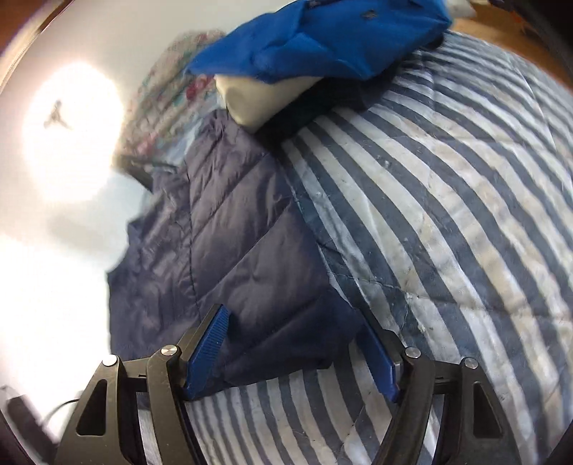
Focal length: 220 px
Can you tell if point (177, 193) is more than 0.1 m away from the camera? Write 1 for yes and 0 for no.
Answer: 1
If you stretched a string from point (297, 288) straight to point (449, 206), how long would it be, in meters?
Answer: around 0.092 m
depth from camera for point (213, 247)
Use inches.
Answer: around 6.0 in
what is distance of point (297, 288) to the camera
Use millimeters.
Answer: around 103 mm
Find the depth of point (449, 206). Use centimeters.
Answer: around 9.3 cm
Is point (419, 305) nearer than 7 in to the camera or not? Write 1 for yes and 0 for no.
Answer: 1
